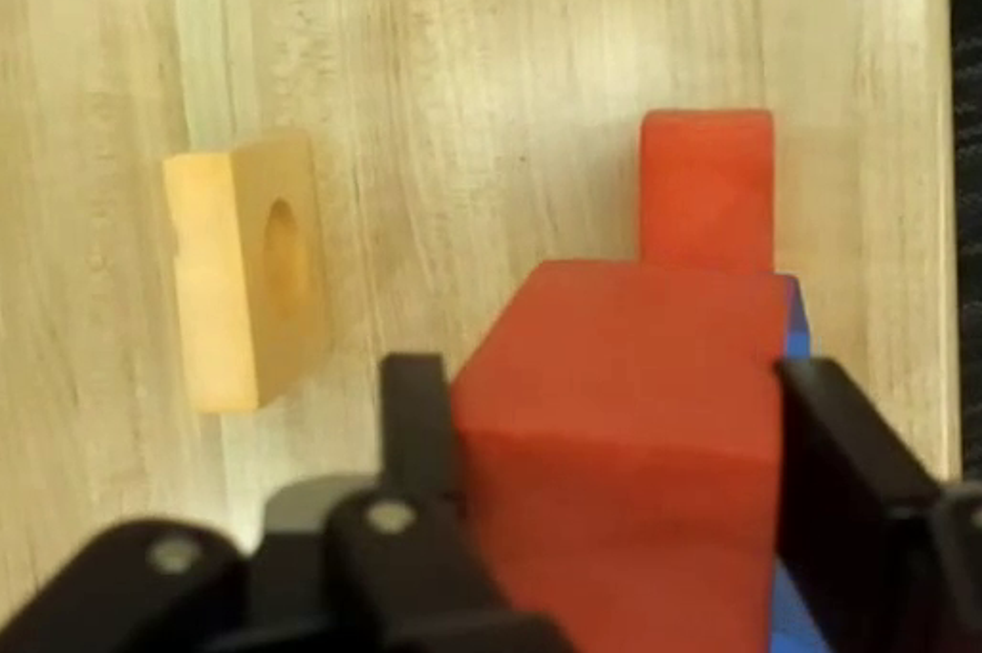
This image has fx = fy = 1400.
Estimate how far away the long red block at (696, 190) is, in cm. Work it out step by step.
Actual size ≈ 3.7 cm
Endpoints: (639, 190), (774, 190)
Size in the image = 774 - 639 = 135 px
Depth = focal length · actual size / size in the image = 1400 · 3.7 / 135 = 38.4 cm
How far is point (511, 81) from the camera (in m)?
0.437
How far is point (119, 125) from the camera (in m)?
0.476
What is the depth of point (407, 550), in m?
0.118
